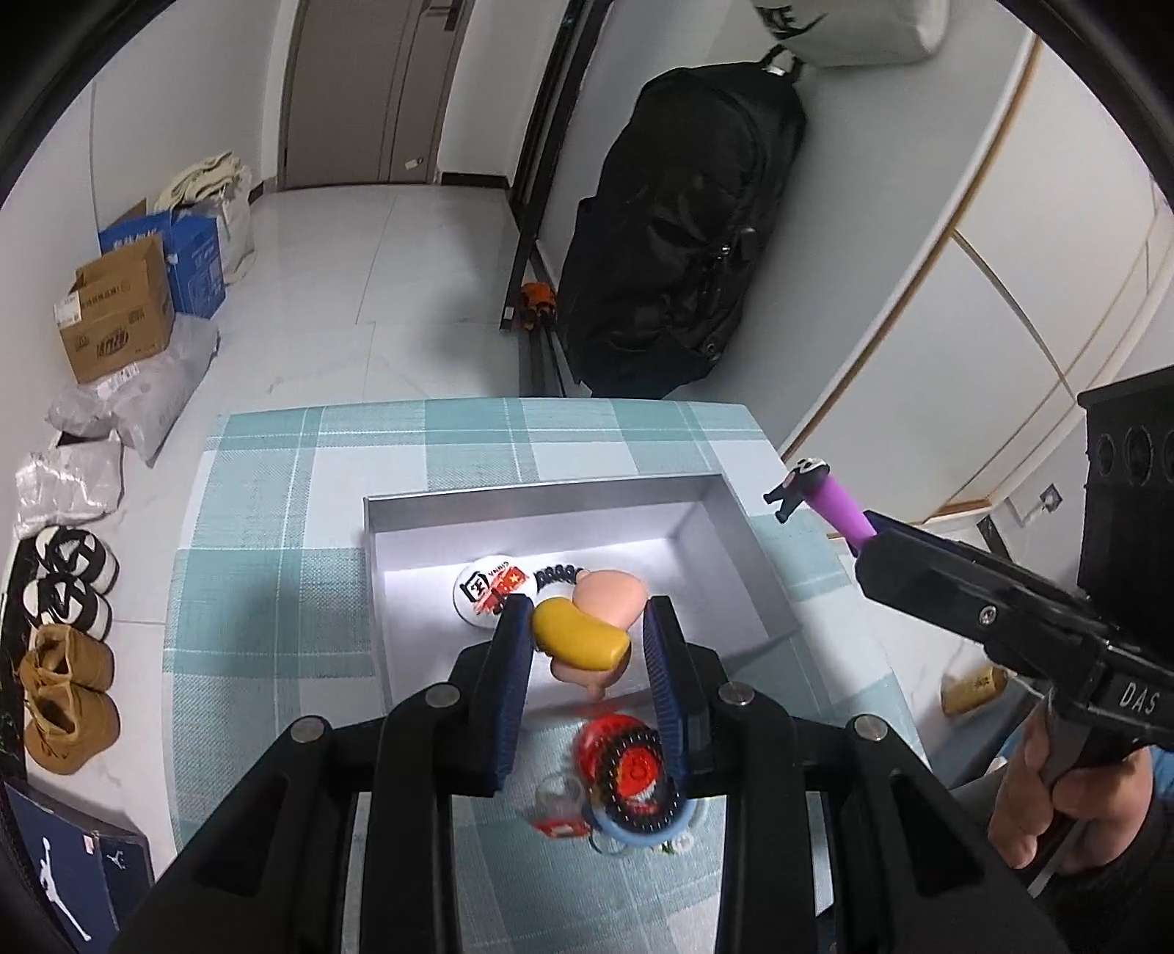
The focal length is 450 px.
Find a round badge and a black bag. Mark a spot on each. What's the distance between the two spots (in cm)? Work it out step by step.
Round badge: pixel (483, 588), depth: about 21.8 cm
Black bag: pixel (674, 230), depth: about 38.3 cm
Difference in the image plane: about 34.0 cm
Depth difference = 38.3 - 21.8 = 16.5 cm
Total distance = sqrt(difference in the image plane^2 + depth difference^2) = sqrt(34.0^2 + 16.5^2) = 37.8 cm
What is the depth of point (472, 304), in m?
1.144
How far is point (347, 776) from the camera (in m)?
0.063
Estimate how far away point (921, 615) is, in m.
0.089
